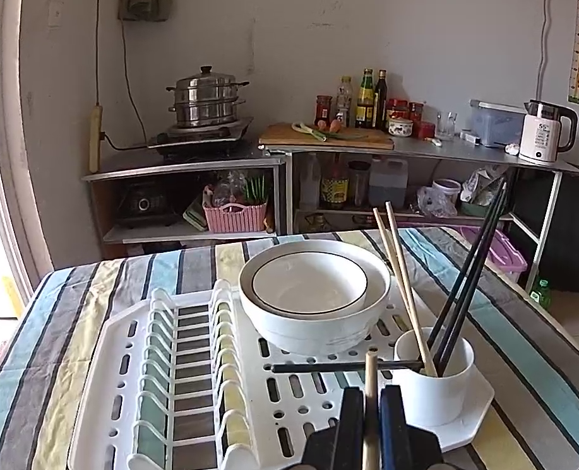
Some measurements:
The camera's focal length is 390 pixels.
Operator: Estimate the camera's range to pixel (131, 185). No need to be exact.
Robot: About 142 centimeters.
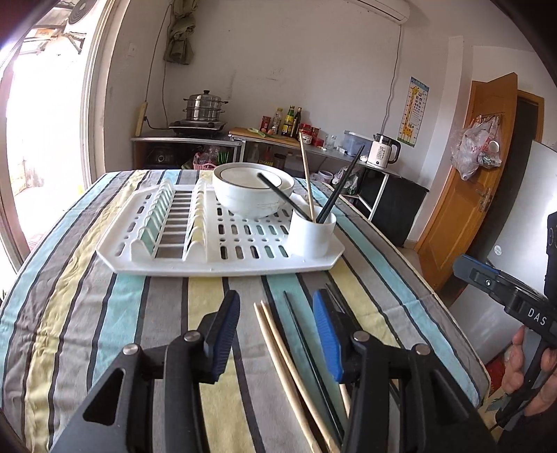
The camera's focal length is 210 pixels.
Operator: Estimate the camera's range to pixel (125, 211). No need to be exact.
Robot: About 32 centimeters.
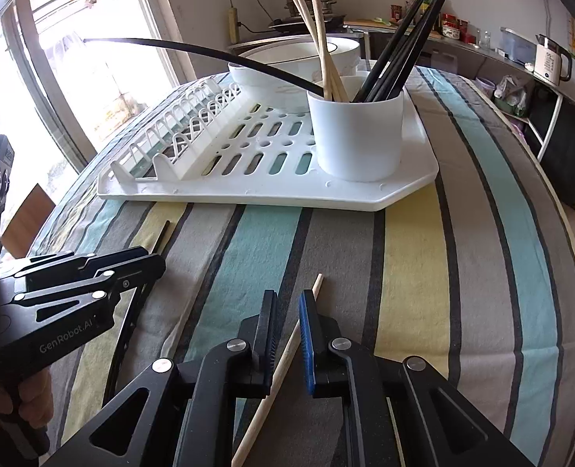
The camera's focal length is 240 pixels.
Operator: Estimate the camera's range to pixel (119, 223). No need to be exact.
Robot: About 21 centimeters.
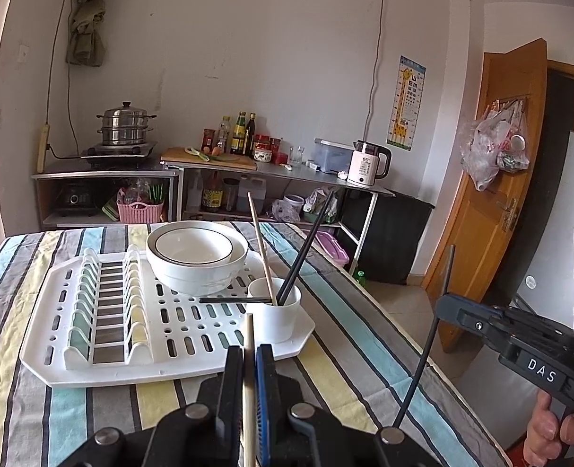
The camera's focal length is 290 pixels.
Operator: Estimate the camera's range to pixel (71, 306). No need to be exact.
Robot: About 32 centimeters.
